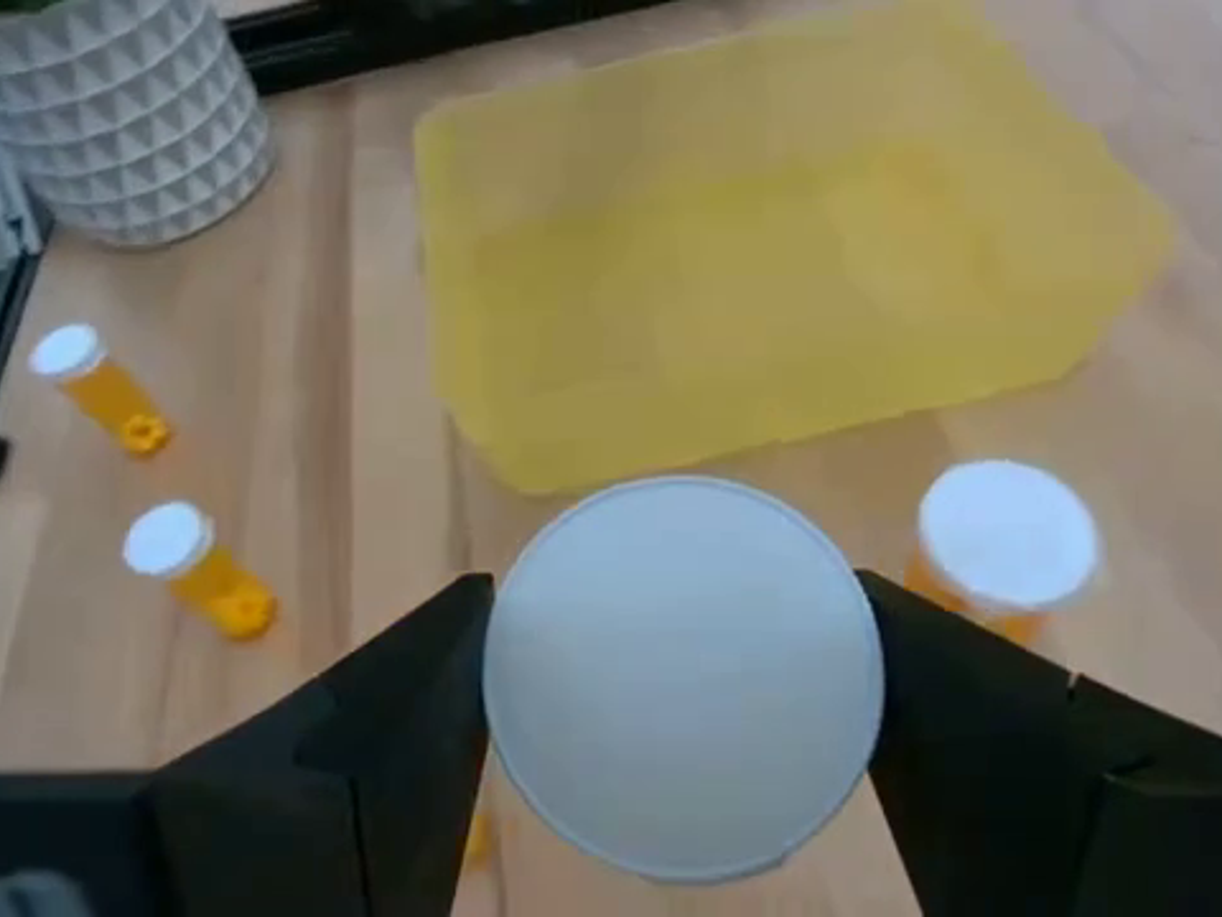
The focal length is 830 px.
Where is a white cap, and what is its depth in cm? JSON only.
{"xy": [1004, 523], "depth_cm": 22.0}
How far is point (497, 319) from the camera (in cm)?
38.2
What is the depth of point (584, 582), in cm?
9.7
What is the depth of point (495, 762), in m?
0.269
